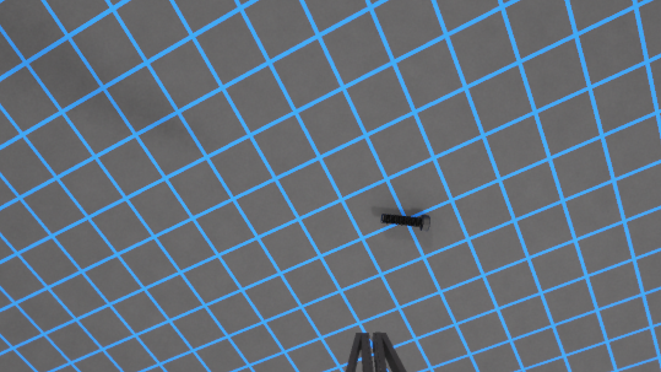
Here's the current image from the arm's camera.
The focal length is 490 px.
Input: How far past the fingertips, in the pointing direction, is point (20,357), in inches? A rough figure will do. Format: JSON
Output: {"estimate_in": 3}
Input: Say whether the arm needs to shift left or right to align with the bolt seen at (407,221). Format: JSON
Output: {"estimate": "right"}
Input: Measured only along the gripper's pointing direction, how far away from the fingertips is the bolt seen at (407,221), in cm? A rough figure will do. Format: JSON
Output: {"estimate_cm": 6}
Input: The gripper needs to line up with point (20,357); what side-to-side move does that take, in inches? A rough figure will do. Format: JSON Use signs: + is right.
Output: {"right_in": -6}
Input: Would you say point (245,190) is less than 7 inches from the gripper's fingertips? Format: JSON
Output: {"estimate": true}
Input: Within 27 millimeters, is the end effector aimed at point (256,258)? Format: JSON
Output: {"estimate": false}
